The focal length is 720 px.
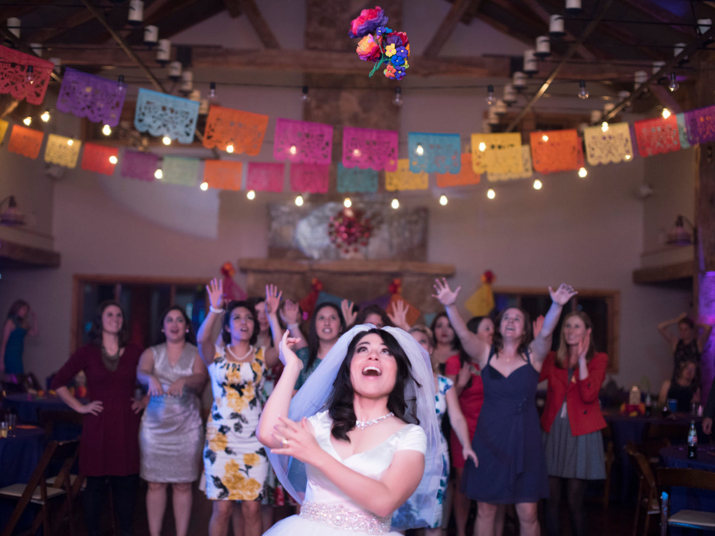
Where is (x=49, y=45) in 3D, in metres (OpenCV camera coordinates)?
(-3.01, -2.18, 6.99)

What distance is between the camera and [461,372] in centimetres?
466

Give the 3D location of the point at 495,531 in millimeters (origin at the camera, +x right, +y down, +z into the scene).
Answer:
(821, 1567, 4278)

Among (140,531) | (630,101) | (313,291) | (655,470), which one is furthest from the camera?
(313,291)

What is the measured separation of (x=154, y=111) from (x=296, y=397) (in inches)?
157

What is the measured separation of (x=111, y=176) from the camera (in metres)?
9.85

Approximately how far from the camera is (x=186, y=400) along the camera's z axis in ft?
14.5

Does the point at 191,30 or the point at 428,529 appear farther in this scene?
the point at 191,30

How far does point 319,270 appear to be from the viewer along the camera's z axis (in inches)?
368

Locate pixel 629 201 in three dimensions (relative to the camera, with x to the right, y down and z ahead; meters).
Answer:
(3.73, -0.91, 9.88)

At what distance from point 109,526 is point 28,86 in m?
3.26

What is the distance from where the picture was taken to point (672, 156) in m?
9.10

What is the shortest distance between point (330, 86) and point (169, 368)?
594 cm

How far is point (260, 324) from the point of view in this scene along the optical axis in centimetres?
502

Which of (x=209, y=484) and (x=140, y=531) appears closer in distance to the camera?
(x=209, y=484)

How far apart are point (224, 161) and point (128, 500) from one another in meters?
3.49

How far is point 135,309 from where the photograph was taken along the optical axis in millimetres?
9969

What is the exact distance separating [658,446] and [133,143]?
24.4 feet

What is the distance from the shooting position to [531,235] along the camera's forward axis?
32.4 ft

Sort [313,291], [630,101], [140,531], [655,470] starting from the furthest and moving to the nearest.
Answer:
1. [313,291]
2. [630,101]
3. [140,531]
4. [655,470]

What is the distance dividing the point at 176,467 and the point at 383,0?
7.45 m

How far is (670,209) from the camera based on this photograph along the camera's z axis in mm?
9024

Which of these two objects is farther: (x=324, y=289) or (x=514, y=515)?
(x=324, y=289)
